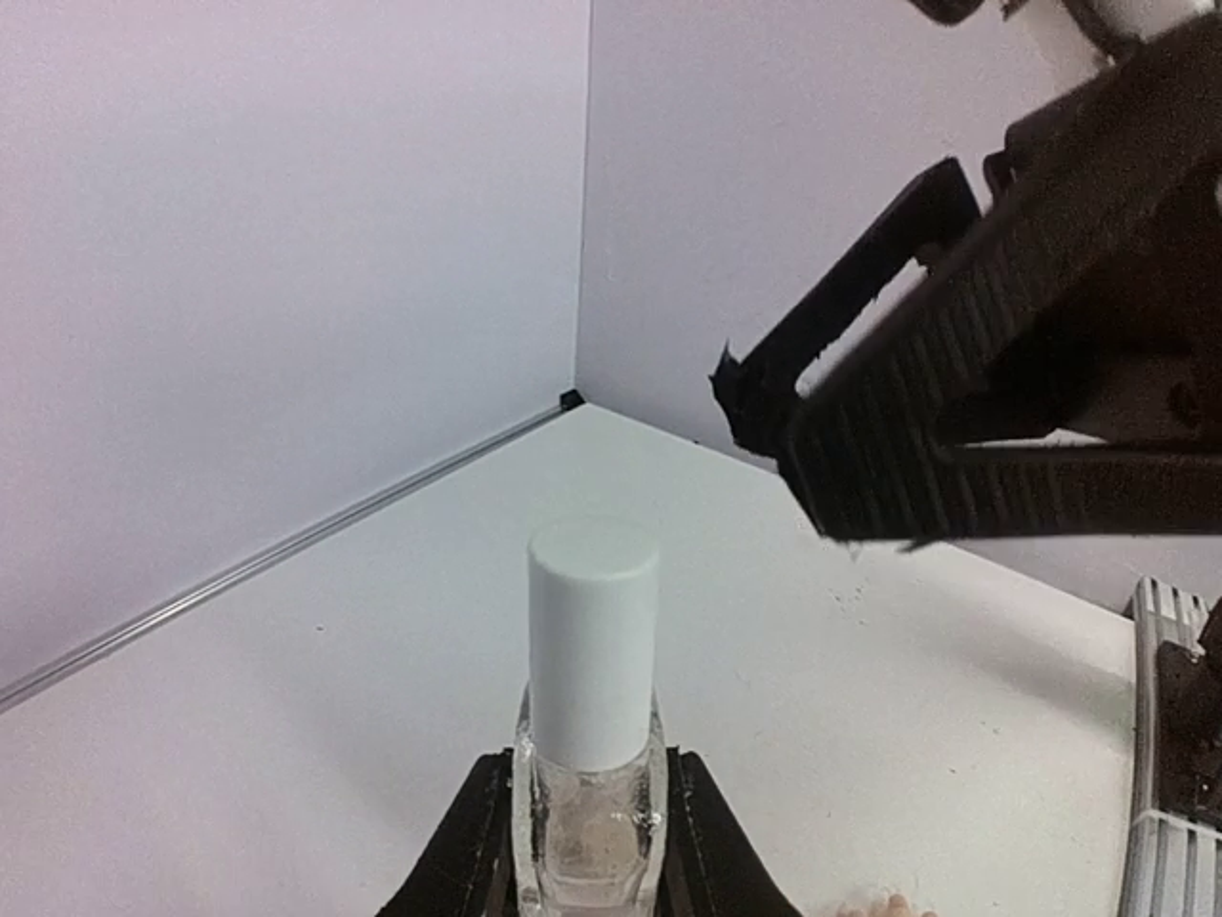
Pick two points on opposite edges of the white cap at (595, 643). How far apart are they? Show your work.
True size ~ 1.4 cm
Edge pixels: (531, 643), (653, 643)
Size in the image = 653 - 531 = 122 px
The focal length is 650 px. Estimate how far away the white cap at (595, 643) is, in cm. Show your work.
Distance from the camera = focal length * true size / size in the image = 650 * 1.4 / 122 = 7.5 cm
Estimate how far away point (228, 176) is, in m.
0.434
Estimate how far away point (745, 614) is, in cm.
52.1
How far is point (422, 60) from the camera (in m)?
0.536
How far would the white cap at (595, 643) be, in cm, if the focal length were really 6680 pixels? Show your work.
Distance from the camera = focal length * true size / size in the image = 6680 * 1.4 / 122 = 76.7 cm
